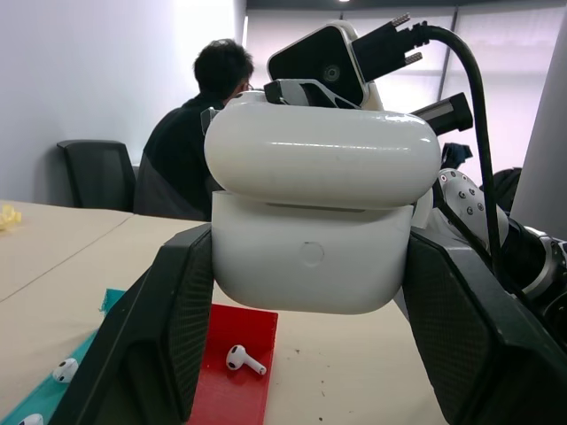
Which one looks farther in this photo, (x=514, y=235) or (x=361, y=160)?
(x=514, y=235)

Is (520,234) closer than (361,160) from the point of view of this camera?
No

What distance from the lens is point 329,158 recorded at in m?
0.075

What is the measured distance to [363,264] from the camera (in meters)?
0.085

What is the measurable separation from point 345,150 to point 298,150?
0.033 feet

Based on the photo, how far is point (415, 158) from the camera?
0.075 m

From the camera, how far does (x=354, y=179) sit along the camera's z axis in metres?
0.075

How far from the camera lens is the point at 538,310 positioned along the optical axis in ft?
0.851

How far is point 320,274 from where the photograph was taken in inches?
3.38

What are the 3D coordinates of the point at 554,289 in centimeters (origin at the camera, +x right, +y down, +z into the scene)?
(20.1, 5.5, 25.5)

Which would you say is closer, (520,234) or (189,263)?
(189,263)

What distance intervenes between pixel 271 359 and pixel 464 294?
29.5 cm

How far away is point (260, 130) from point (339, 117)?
0.018 metres

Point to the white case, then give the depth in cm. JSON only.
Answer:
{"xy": [318, 222], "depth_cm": 8.5}

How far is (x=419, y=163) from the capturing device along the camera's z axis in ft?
0.247

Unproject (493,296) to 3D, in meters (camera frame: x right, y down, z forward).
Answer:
(0.038, 0.015, 0.063)

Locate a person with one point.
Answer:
[200,134]

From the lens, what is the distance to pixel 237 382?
0.296 metres

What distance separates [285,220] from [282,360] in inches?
11.63
